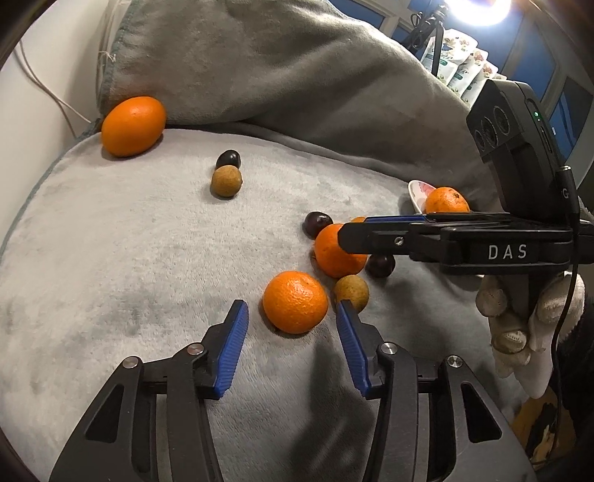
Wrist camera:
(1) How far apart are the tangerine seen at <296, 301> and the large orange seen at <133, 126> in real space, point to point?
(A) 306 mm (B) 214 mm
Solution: (B) 214 mm
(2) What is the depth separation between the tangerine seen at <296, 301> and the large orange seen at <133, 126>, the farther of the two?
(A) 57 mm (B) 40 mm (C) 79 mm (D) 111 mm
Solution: (B) 40 mm
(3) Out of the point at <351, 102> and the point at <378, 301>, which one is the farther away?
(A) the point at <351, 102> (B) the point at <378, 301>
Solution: (A) the point at <351, 102>
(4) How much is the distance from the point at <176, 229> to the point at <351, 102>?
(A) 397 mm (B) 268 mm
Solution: (B) 268 mm
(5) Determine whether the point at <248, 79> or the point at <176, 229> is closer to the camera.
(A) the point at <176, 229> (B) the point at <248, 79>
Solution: (A) the point at <176, 229>
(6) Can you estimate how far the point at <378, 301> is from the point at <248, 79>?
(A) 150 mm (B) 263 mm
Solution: (B) 263 mm
